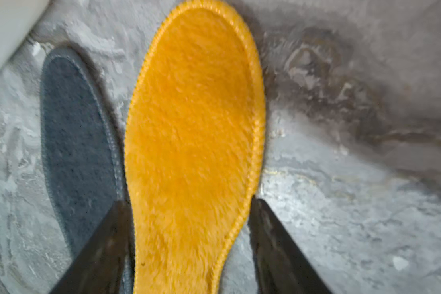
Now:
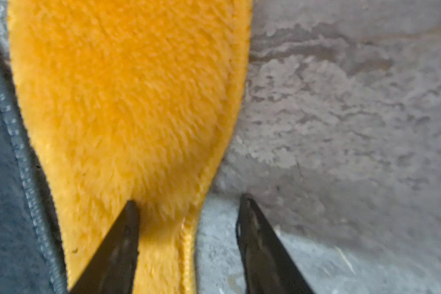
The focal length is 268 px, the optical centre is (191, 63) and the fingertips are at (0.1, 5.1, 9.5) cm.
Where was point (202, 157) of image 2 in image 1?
[228, 226]
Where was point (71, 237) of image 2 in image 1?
[142, 254]
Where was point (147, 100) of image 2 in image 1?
[198, 183]
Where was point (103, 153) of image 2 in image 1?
[168, 207]
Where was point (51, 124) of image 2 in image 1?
[141, 181]
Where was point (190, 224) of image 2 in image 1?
[217, 267]
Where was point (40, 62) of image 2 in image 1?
[141, 146]
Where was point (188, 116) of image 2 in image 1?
[220, 199]
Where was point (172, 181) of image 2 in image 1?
[207, 237]
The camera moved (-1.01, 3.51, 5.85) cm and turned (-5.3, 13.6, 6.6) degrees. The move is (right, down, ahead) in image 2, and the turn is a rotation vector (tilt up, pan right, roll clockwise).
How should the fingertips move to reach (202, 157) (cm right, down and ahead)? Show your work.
In image 1: (228, 226)
Lens distortion: small, but non-square pixels can throw off triangulation
Depth by eye: about 8.6 cm
Right of the camera: about 0.4 cm
Down from the camera: about 2.8 cm
Offset = (right, down, depth) - fingertips = (0.4, 2.8, 8.6) - (0.1, 5.1, 9.5) = (0.3, -2.3, -0.9) cm
Between the fingers? no
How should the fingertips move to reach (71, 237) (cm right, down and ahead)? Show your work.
In image 1: (142, 254)
Lens distortion: small, but non-square pixels can throw off triangulation
Depth by eye: about 10.4 cm
Right of the camera: about -4.6 cm
Down from the camera: about 6.3 cm
Offset = (right, down, depth) - fingertips = (-4.6, 6.3, 10.4) - (0.1, 5.1, 9.5) = (-4.7, 1.2, 0.9) cm
Between the fingers? maybe
